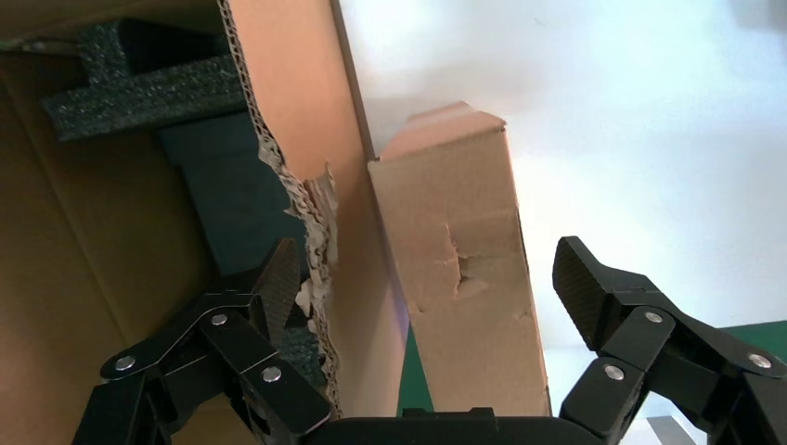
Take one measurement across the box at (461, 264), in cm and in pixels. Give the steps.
Actual size ≈ 5.1 cm
Edge pixels: (398, 275), (524, 255)
Size in pixels = sqrt((524 - 398)^2 + (275 - 255)^2) = 128 px
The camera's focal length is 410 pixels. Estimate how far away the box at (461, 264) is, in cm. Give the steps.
Distance = focal length * actual size / size in pixels = 410 * 5.1 / 128 = 16.3 cm
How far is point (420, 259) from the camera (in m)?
0.163
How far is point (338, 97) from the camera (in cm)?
32.9
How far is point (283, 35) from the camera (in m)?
0.229
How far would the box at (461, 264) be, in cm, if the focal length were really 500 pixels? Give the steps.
Distance = focal length * actual size / size in pixels = 500 * 5.1 / 128 = 19.9 cm
